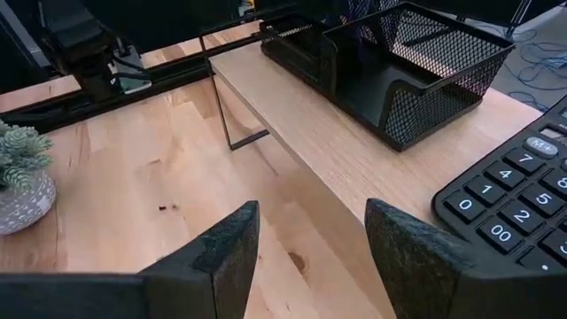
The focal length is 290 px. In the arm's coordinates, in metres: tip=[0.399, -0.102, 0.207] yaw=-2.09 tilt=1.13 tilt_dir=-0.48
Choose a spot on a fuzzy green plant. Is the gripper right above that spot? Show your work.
Fuzzy green plant: at (22, 142)
Going straight down, the gripper lands: below the image
Error right in the image ≈ -0.317 m
Error up in the image ≈ 0.177 m
Image right, in the arm's axes = (cos(yaw), sin(yaw)) = (cos(-2.09), sin(-2.09)) = (-0.496, -0.868)
Image up, in the arm's axes = (-sin(yaw), cos(yaw)) = (0.868, -0.496)
Move = error right × image right + error up × image up = -0.317 × (-0.496, -0.868) + 0.177 × (0.868, -0.496) = (0.311, 0.187) m
New position = tip + move = (0.399, -0.102) + (0.311, 0.187) = (0.710, 0.085) m
Distance to move = √(0.311² + 0.187²) = 0.363 m
Lined up (within 0.02 m)? 0.363 ≥ 0.02, so no
